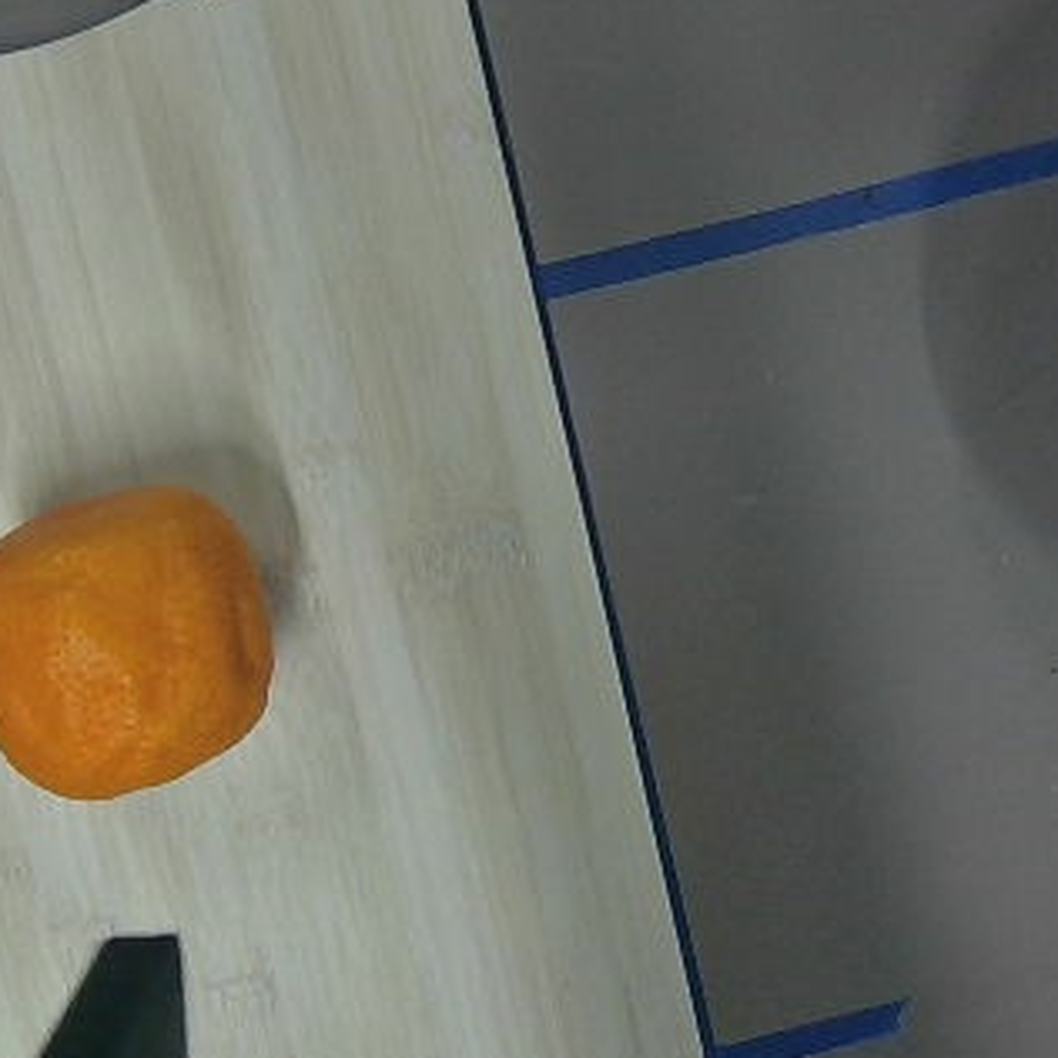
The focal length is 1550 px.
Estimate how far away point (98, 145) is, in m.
0.41
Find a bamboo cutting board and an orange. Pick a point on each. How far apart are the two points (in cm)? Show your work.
Bamboo cutting board: pixel (192, 242), depth ≈ 41.4 cm
Orange: pixel (108, 614), depth ≈ 35.6 cm
Offset across the image ≈ 9.2 cm
Depth offset = 41.4 − 35.6 = 5.8 cm
Distance = √(offset across the image² + depth offset²) = √(9.2² + 5.8²) = 10.9 cm
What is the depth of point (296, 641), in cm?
42.8
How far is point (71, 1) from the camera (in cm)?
41.3
